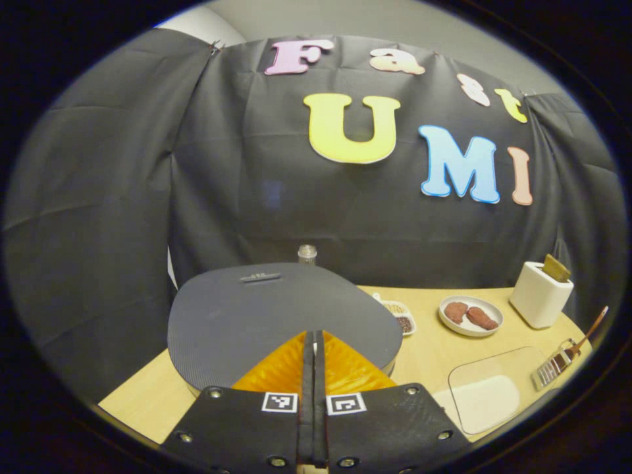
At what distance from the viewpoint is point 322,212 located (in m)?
0.72

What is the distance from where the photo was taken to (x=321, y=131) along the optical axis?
65.3 cm

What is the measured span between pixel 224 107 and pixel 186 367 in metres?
0.94

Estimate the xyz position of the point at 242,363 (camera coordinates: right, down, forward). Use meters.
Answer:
(-0.055, 0.107, 0.123)

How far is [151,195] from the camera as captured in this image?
60.4 centimetres

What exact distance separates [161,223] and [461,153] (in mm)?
1228

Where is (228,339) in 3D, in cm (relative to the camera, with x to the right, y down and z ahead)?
(-7.3, 9.7, 14.5)

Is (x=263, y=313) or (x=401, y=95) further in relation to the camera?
(x=401, y=95)

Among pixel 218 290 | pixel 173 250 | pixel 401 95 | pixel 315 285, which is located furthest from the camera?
pixel 173 250

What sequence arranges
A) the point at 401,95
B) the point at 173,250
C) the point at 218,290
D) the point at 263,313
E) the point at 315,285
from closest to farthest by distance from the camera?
the point at 263,313, the point at 218,290, the point at 315,285, the point at 401,95, the point at 173,250

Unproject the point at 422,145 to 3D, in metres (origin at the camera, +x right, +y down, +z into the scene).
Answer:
(0.399, -0.386, 0.640)

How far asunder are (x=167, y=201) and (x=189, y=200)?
3.89 inches

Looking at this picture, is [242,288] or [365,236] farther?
[365,236]

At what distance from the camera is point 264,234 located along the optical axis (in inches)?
29.74

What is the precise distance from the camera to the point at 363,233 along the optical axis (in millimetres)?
728

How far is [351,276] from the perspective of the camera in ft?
2.52

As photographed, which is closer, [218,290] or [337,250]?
[218,290]

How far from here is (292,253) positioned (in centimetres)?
76.6

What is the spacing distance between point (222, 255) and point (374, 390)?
2.755ft

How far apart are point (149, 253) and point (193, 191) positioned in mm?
336

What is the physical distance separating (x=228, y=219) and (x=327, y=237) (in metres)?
0.38

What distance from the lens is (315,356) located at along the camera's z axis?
10.8 centimetres

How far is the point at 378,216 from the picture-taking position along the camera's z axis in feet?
2.33
